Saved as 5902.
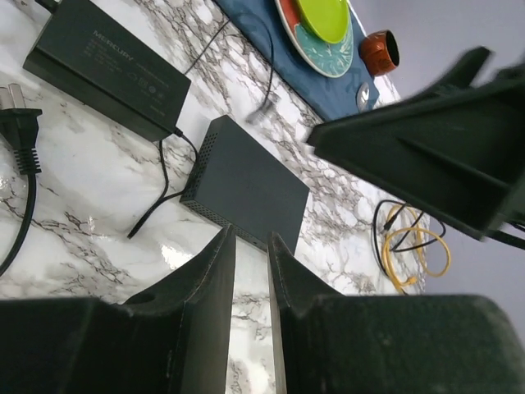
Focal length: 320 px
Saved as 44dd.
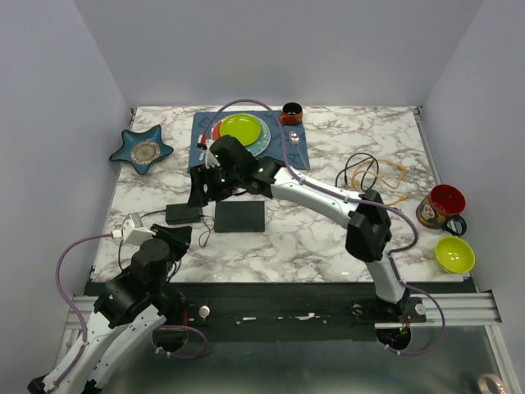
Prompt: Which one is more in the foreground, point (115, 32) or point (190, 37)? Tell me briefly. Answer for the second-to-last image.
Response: Point (115, 32), by the look of it.

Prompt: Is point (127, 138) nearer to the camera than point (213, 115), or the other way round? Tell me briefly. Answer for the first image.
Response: Point (127, 138) is nearer the lens.

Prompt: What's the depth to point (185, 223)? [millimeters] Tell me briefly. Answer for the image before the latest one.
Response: Somewhere near 309 mm.

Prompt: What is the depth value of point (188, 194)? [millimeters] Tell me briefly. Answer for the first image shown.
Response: Close to 300 mm.

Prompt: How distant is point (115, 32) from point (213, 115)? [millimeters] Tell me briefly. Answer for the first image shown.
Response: It's about 127 mm.

